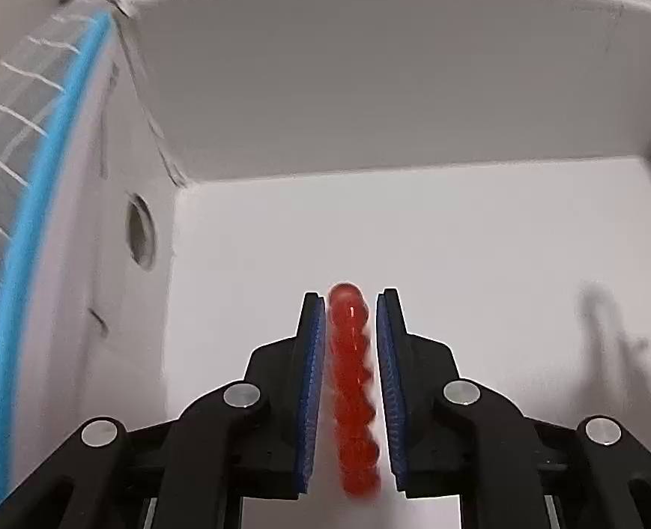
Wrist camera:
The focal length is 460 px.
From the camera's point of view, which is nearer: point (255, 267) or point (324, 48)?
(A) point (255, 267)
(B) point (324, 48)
B
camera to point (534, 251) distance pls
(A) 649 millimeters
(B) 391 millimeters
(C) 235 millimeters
C
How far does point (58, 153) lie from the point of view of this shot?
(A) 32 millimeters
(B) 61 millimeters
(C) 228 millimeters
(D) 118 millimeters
D
